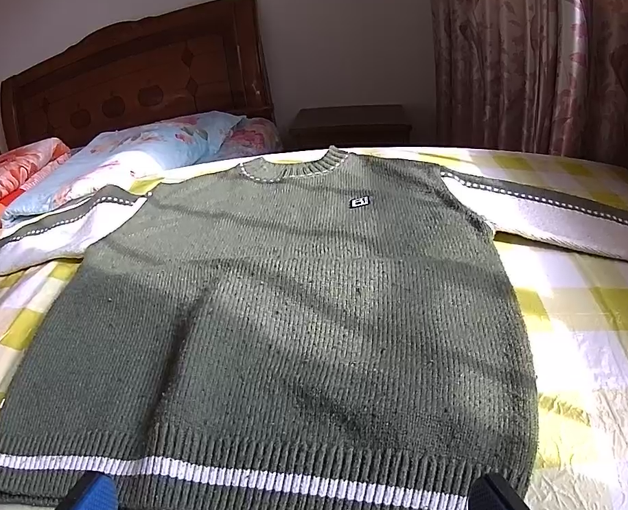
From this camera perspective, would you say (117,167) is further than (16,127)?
No

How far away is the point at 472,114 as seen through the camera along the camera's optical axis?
1323 millimetres

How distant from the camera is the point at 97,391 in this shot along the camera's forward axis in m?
0.248

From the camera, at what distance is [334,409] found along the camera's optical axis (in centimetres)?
22.0

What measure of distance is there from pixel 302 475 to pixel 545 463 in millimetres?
137

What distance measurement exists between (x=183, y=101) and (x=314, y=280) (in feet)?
5.940

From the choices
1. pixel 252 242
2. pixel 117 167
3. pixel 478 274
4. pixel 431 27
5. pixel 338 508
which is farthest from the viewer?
pixel 431 27

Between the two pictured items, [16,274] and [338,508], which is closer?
[338,508]

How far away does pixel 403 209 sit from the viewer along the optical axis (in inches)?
16.86

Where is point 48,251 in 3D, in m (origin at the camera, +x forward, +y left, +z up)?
(0.469, 0.339, 0.021)

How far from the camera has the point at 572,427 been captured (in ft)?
0.666

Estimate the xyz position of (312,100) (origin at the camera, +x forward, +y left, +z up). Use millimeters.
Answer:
(1920, -1, 742)

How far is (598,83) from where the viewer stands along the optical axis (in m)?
0.576

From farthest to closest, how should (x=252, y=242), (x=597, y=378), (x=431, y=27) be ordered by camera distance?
(x=431, y=27)
(x=252, y=242)
(x=597, y=378)

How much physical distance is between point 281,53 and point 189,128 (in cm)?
69.7

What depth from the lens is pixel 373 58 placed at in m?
1.777

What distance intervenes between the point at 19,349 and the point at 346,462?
0.311 m

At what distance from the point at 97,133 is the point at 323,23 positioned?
123.0 centimetres

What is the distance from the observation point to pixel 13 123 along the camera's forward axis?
191.4 cm

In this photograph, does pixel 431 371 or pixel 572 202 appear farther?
pixel 572 202

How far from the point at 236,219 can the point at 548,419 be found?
1.165 ft

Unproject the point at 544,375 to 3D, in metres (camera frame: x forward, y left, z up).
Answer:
(0.241, -0.154, -0.071)

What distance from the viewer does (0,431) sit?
0.214 metres
